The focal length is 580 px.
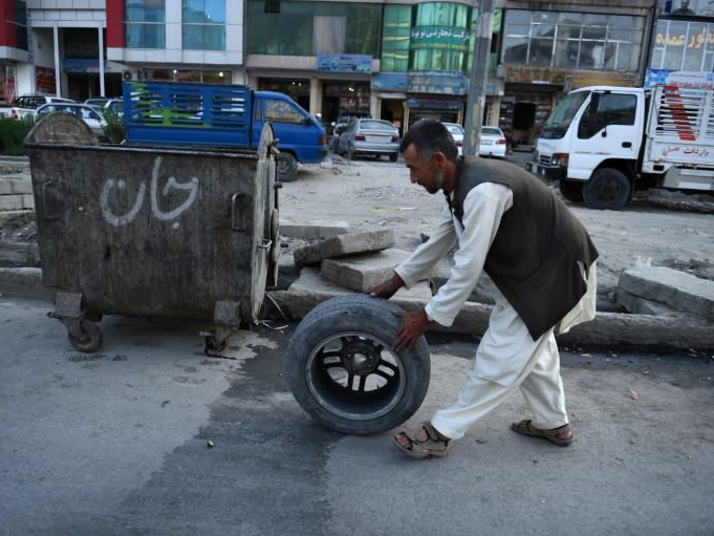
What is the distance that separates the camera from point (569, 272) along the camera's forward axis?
2595 mm

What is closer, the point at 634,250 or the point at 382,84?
the point at 634,250

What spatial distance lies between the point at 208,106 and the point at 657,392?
28.6 feet

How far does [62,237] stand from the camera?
3.57 metres

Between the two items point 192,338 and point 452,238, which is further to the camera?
point 192,338

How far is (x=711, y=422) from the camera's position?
331 centimetres

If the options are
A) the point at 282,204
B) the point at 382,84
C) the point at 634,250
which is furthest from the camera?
the point at 382,84

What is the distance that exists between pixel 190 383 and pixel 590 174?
960 centimetres

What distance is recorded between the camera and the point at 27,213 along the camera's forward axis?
635cm

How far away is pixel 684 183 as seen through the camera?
11.0 metres

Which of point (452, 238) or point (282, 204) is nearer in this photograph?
point (452, 238)

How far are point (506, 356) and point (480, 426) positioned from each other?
2.38 ft

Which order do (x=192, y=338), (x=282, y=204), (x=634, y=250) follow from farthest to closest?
1. (x=282, y=204)
2. (x=634, y=250)
3. (x=192, y=338)

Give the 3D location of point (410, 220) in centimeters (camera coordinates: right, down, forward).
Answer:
(76, -67, 819)

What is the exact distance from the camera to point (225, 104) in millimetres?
10234

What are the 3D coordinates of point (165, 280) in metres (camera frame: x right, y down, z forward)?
(-1.20, 0.08, 3.59)

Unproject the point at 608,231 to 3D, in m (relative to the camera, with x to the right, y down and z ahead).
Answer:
(3.65, -0.53, 8.43)

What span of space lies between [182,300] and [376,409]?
1481 mm

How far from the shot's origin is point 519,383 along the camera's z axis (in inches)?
104

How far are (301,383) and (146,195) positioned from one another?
1.56 m

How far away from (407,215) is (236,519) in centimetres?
680

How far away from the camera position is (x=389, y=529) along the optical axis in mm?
2249

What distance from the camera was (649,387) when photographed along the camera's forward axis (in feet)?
12.3
